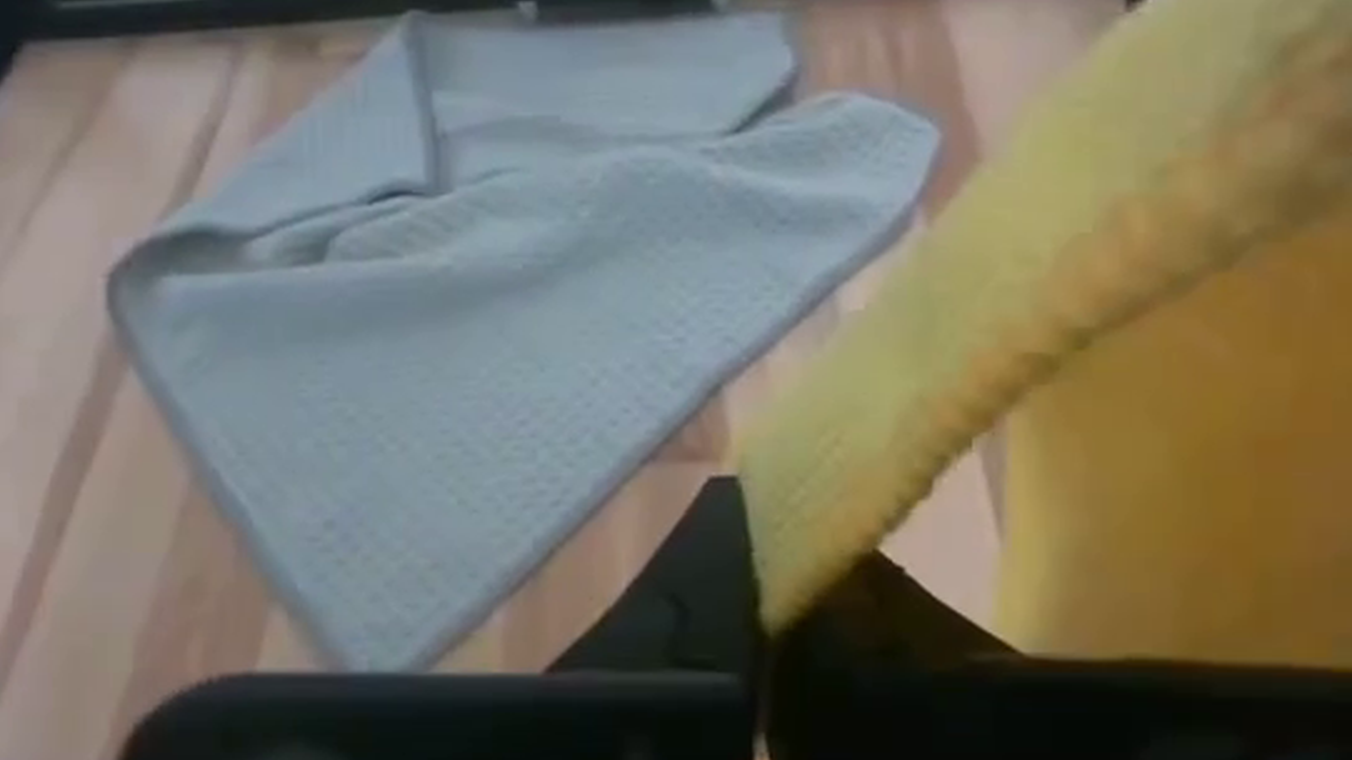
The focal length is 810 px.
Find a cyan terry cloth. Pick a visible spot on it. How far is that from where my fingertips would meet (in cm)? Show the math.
Where the fingertips would meet: at (735, 505), depth: about 10.9 cm
Cyan terry cloth: at (488, 266), depth: about 36.3 cm
Forward = object depth - fingertip depth = 36.3 - 10.9 = 25.4 cm
Right of the fingertips: about -8.6 cm
Down from the fingertips: about -6.4 cm
Distance = sqrt(forward^2 + right^2 + down^2) = sqrt(25.4^2 + (-8.6)^2 + (-6.4)^2) = 27.6 cm
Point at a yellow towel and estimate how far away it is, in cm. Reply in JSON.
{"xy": [1265, 138], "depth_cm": 6.3}
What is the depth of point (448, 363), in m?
0.339
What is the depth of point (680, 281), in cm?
35.1
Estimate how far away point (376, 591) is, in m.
0.290
